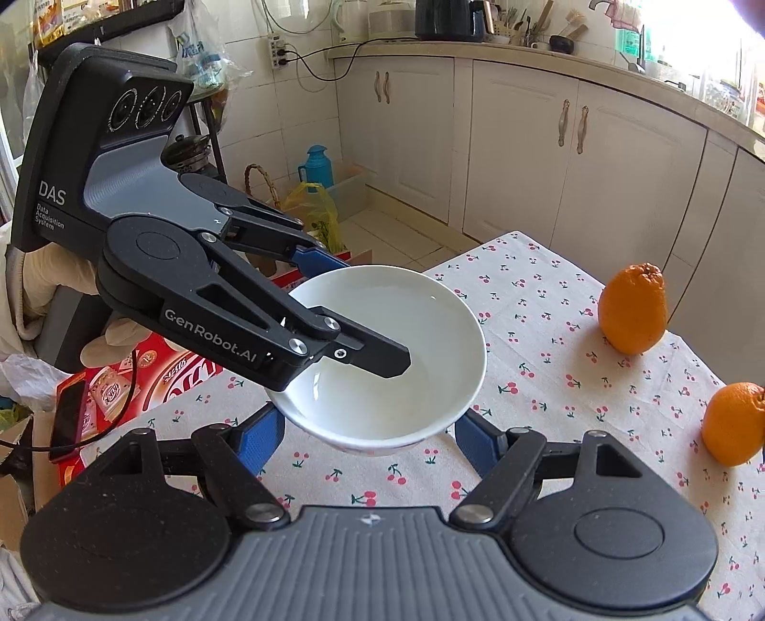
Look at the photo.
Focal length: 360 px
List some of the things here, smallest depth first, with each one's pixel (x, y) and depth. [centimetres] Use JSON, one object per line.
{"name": "orange fruit", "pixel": [632, 312], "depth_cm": 27.0}
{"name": "red snack box", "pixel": [166, 370], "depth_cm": 50.0}
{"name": "white kitchen cabinet", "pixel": [633, 167], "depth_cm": 65.8}
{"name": "white kitchen cabinet", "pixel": [522, 133], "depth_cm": 89.4}
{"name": "metal cooking pot", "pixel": [189, 154], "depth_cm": 113.2}
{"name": "yellow plastic bag", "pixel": [311, 203], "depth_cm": 125.0}
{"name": "white kitchen cabinet", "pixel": [396, 113], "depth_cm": 128.1}
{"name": "blue plastic bottle", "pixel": [317, 168], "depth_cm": 148.9}

